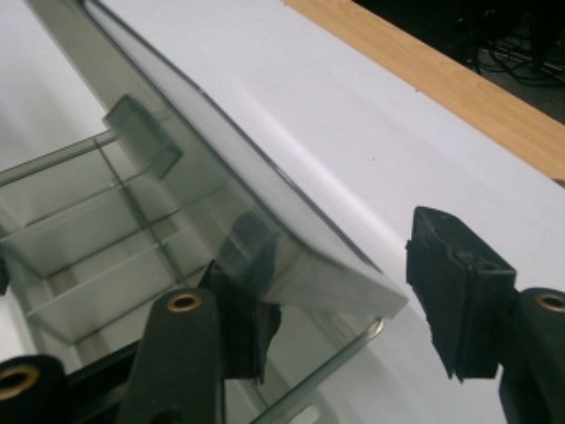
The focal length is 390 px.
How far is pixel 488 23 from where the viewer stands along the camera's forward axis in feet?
4.983

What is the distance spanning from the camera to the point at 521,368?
0.062 m

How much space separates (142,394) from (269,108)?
30.0cm

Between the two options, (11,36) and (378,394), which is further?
(11,36)

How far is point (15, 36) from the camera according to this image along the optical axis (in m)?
0.399

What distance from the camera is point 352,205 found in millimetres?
263

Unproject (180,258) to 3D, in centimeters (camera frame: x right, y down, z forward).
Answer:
(-5.5, 2.6, 21.6)

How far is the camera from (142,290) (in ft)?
0.703

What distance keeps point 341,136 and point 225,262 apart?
244 mm

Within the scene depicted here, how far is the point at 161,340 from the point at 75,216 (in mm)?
183

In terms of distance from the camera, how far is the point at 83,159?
9.84 inches

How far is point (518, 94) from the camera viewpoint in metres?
1.446

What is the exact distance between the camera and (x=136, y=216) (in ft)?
0.798

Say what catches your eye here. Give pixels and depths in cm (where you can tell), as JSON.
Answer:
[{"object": "white tabletop", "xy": [362, 133], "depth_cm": 30.8}, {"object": "grey divided plastic box", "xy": [71, 246], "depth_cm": 22.9}, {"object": "raised smoky transparent plastic lid", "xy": [230, 189]}, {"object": "wooden edge strip", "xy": [504, 113], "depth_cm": 35.0}]

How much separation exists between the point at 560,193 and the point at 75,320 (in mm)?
322

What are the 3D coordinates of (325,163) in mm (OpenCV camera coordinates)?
(33, -37, 288)

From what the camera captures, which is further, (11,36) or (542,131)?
(11,36)

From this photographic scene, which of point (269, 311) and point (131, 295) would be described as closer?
point (269, 311)
